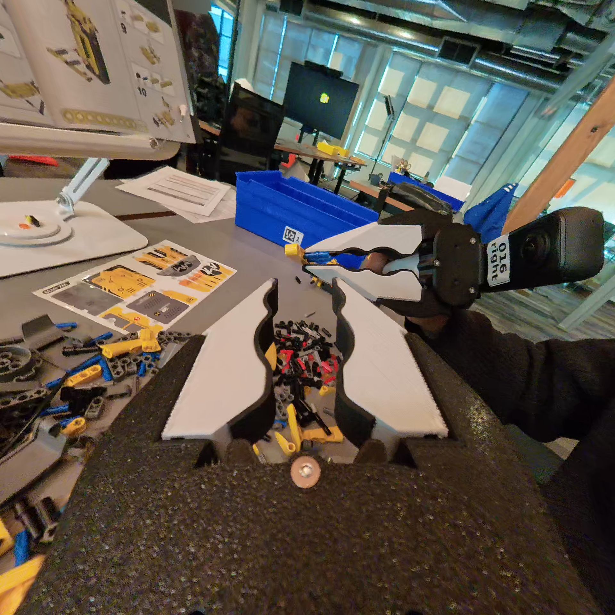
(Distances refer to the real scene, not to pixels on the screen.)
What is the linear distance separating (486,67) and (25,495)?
709.2cm

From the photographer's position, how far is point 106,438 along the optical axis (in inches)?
2.41

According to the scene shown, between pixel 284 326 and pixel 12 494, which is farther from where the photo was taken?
pixel 284 326

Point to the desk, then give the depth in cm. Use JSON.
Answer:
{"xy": [213, 239], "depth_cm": 47.2}

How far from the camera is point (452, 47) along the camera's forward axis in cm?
464.0

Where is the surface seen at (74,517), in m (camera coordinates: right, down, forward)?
(-0.044, 0.039, 0.049)

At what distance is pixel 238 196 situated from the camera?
0.517 meters

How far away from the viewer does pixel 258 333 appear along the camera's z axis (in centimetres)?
9.4

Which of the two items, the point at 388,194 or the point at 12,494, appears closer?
the point at 12,494

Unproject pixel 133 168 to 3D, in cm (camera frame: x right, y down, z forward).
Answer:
(-129.3, -103.2, 191.3)

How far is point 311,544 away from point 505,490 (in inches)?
1.63

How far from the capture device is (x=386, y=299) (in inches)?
8.24

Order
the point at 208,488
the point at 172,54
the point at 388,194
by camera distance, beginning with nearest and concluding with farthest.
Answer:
the point at 208,488 < the point at 172,54 < the point at 388,194

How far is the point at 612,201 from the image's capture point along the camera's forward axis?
4.620 m

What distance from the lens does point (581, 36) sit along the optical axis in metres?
3.230

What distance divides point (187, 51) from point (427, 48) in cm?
498.9

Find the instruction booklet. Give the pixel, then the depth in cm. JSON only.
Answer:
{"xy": [83, 66], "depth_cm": 24.0}

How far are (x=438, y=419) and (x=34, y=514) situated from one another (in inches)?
8.48

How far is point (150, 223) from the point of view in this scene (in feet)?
1.456
